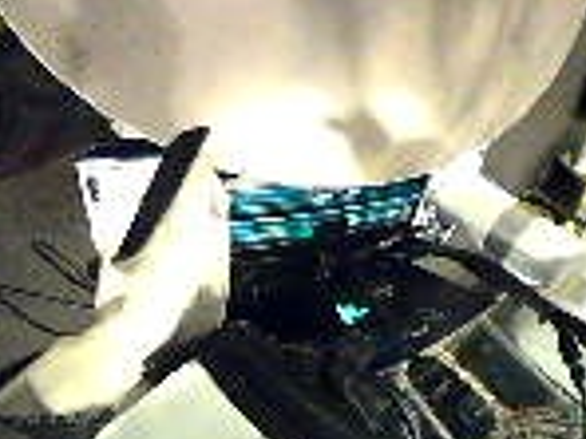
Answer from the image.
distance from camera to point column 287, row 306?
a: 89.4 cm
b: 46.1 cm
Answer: b
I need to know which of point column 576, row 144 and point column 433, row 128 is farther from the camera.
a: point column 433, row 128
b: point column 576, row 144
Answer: b
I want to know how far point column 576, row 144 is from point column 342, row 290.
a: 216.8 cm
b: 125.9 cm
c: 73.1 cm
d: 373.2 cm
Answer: d
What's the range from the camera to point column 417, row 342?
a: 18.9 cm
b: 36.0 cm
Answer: b
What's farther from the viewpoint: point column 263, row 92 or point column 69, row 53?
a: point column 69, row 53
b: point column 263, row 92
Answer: b
